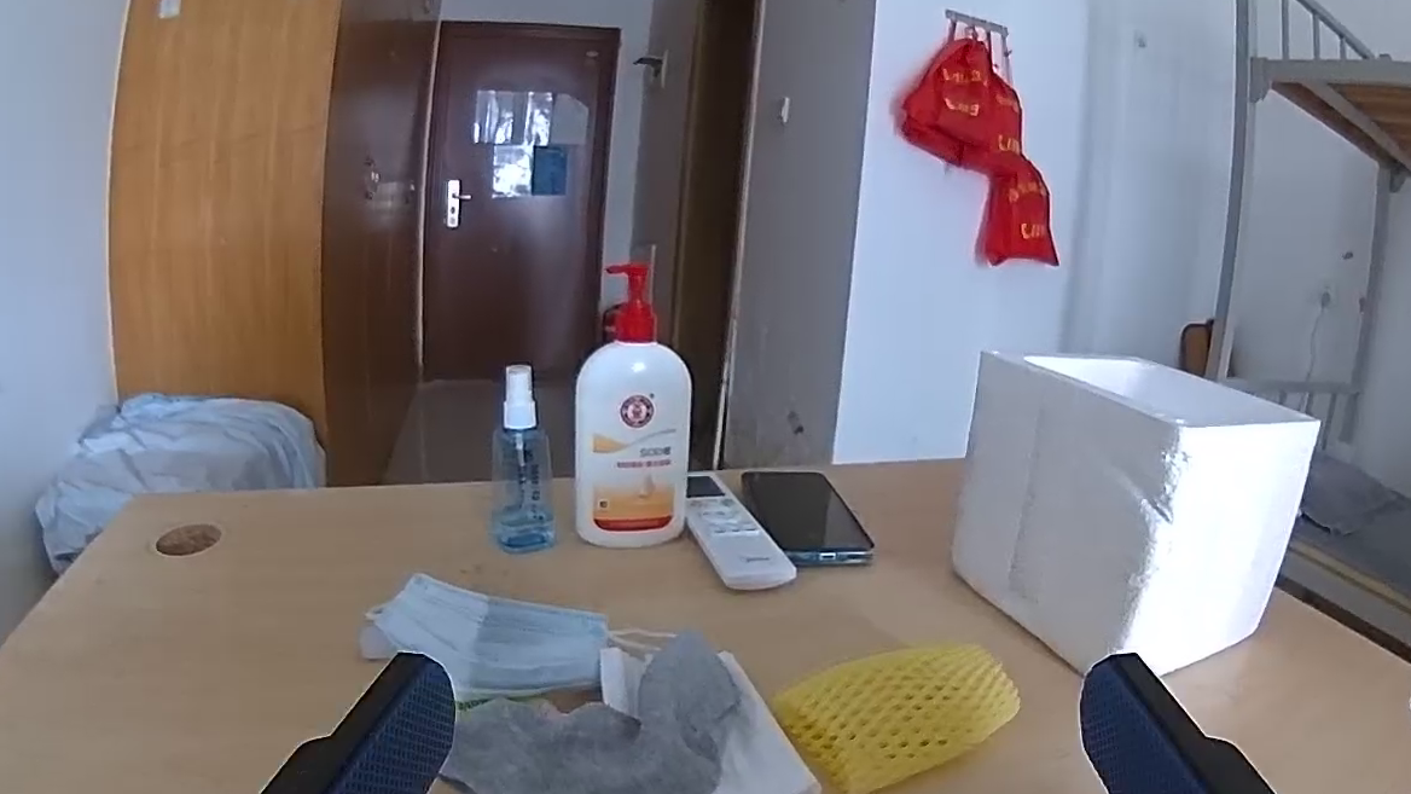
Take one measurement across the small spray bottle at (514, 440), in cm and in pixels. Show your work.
Physical span ≈ 13.0 cm
Edge pixels: (509, 367), (524, 552)
Span in the image = √((524 − 509)² + (552 − 367)²) = 186 px
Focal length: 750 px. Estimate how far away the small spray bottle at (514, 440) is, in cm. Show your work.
Distance = focal length × physical span / span in the image = 750 × 13.0 / 186 = 52.4 cm
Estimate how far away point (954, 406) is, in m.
2.031
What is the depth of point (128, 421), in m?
1.228
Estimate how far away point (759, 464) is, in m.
2.414
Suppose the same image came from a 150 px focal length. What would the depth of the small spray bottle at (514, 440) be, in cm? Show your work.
Distance = focal length × physical span / span in the image = 150 × 13.0 / 186 = 10.5 cm
